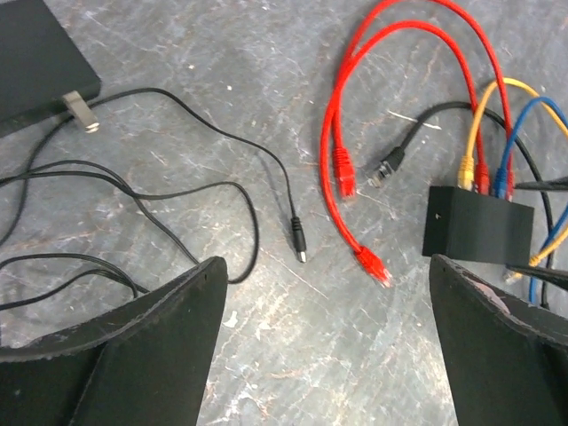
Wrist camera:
> do i go right to grab the black plug located at <391, 161>?
A) Yes
B) No
A
> My fingers vs the red plug located at <342, 159>: how far apart, left to right? (in cm)
right by 1.1 cm
> Estimate the left/right move needed to align the gripper with the yellow connector located at <467, 160>.
A) left by 13.3 cm
B) right by 13.3 cm
B
> how far is the yellow connector located at <467, 160> in front of gripper along the direction its pointing
A) 7.1 cm
B) 11.6 cm
C) 19.0 cm
D) 31.0 cm
C
